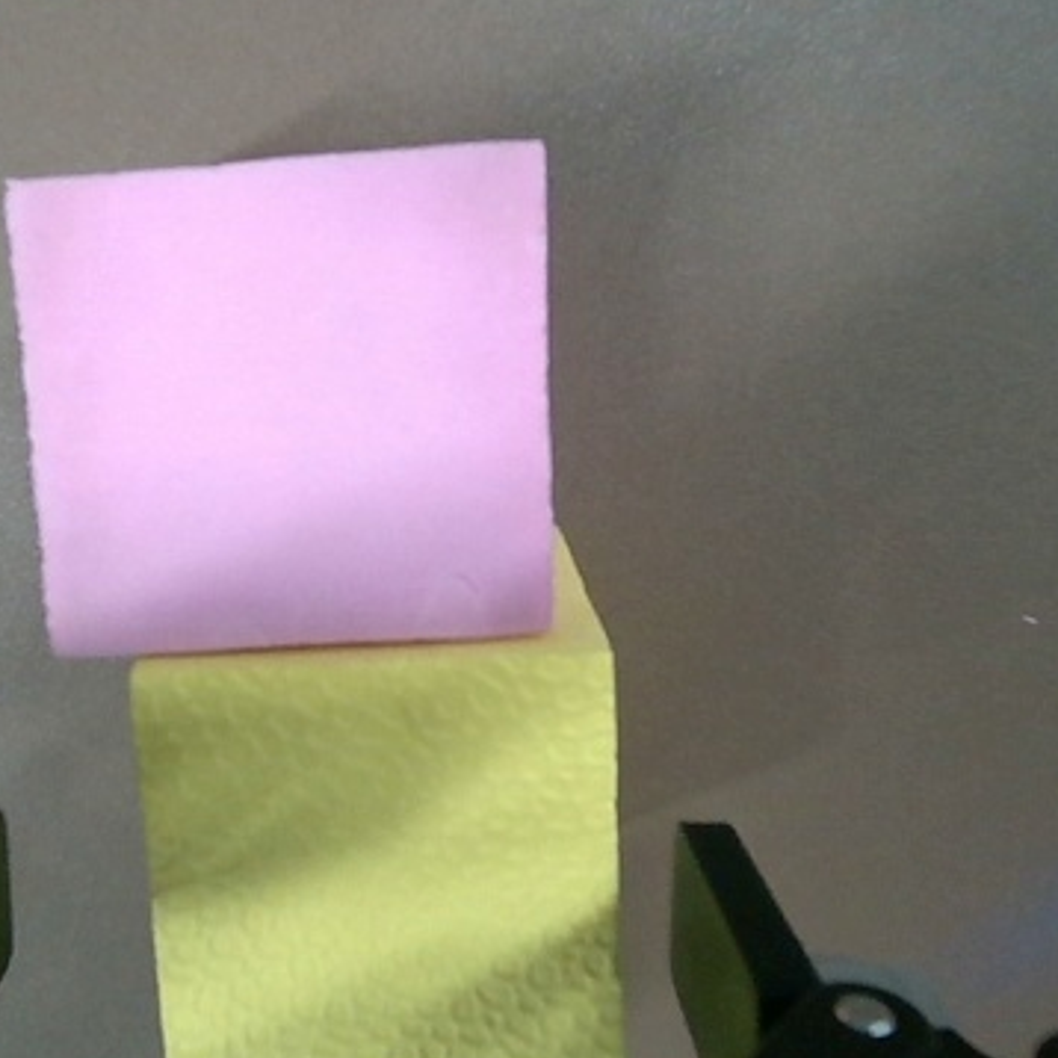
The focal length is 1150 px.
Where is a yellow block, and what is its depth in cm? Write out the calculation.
Location: (382, 861)
Opposite edges: (148, 858), (616, 814)
Span in the image = √((616 - 148)² + (858 - 814)²) = 470 px
Physical span ≈ 5.8 cm
Depth = focal length × physical span / span in the image = 1150 × 5.8 / 470 = 14.2 cm
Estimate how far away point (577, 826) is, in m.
0.140
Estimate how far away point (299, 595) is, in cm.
14.0
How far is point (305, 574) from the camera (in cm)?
14.0
